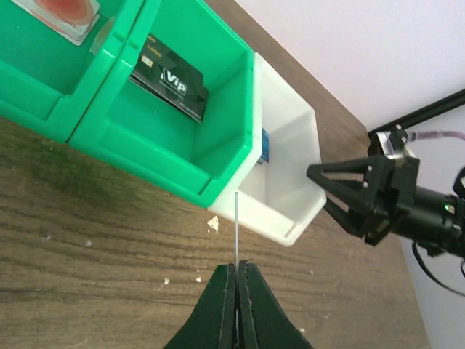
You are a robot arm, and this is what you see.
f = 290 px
Work out how far left or right the green bin at (113, 134) is from the claw. Left: 0.078 m.
How far are the gripper fingertips from the black card? Approximately 0.238 m.
Compute the distance from the fingertips to the white bin at (280, 201). Approximately 0.244 m.
how much further forward from fingertips to the green bin at (113, 134) Approximately 0.103 m.
